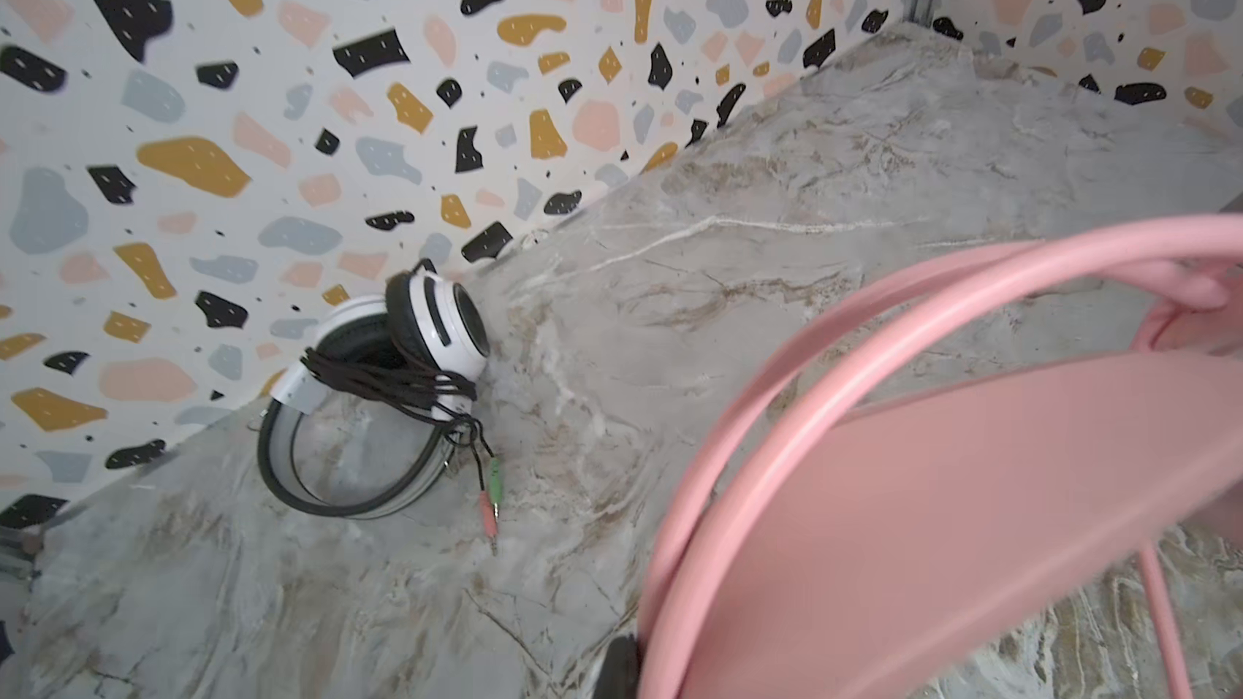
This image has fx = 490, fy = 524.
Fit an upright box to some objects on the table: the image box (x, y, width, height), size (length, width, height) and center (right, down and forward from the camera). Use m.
- white black headphones: [258, 259, 232, 260], [0.206, 0.128, 0.099], [-0.197, 0.049, 0.420] m

